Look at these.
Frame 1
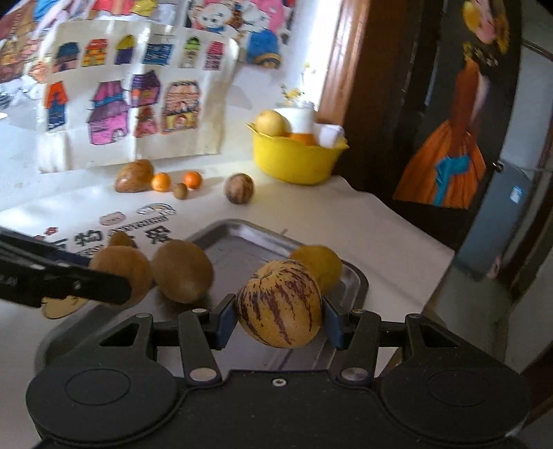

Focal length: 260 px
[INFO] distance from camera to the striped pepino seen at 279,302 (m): 0.119
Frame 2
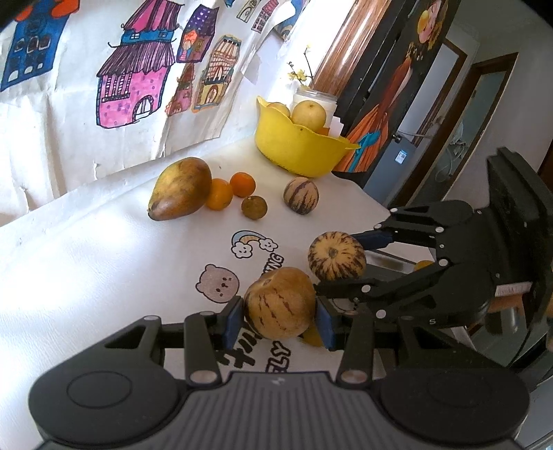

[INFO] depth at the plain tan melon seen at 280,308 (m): 0.134
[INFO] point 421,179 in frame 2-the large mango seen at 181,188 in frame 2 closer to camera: large mango seen at 181,188 in frame 2
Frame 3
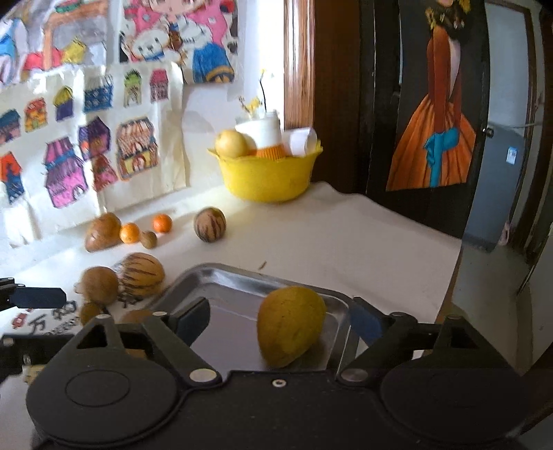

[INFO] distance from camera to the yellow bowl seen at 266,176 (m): 0.410
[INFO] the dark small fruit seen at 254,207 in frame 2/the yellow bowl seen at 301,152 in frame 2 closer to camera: dark small fruit
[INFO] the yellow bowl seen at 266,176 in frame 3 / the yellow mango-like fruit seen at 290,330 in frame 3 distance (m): 0.285
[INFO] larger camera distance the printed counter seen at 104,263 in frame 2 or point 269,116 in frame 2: point 269,116 in frame 2
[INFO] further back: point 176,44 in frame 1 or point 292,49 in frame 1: point 292,49 in frame 1
